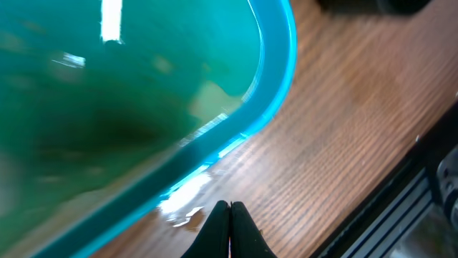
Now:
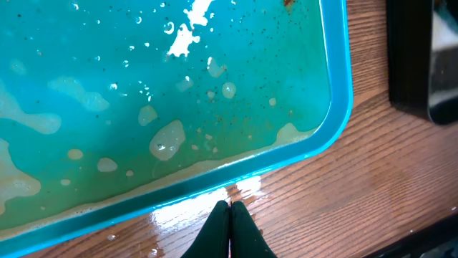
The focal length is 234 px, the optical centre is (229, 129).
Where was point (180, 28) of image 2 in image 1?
out of view
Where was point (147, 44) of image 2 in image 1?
out of view
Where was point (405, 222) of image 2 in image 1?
[408, 130]
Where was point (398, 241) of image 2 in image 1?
[404, 156]
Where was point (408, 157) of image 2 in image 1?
[391, 43]
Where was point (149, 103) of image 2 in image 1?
out of view
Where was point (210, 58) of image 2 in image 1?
out of view
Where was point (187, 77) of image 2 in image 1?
out of view
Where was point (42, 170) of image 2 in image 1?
out of view
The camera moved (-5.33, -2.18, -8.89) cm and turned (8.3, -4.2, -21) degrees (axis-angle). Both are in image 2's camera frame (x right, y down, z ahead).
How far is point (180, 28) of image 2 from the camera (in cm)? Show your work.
Same point in image 1: out of view, so can't triangulate
Depth by eye: about 17.3 cm
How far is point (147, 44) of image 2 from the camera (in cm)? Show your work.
Same point in image 1: out of view, so can't triangulate
Depth by eye: about 17.0 cm
